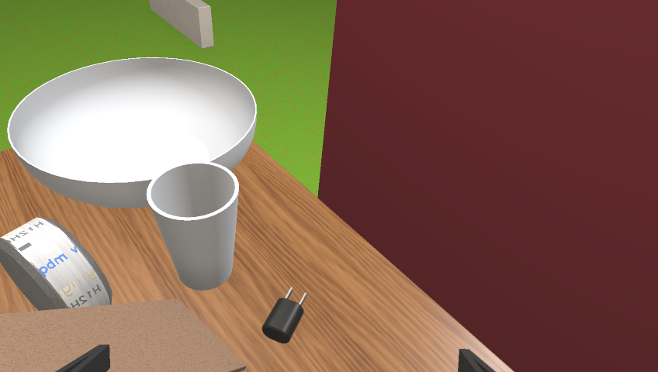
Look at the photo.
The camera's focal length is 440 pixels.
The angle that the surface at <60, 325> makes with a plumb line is 48 degrees.
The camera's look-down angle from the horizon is 41 degrees.
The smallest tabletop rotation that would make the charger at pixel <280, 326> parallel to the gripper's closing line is 68 degrees.
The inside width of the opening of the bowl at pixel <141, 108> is 22.5 centimetres.
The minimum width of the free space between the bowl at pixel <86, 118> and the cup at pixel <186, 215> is 1.6 centimetres.
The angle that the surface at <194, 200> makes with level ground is 84 degrees.
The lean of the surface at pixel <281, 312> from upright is 88 degrees.
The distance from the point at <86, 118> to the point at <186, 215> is 22.2 centimetres.
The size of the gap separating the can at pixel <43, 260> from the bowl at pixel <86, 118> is 3.8 centimetres.
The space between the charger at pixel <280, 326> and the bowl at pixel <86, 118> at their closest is 12.3 centimetres.
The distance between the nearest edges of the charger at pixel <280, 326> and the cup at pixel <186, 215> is 5.1 centimetres.
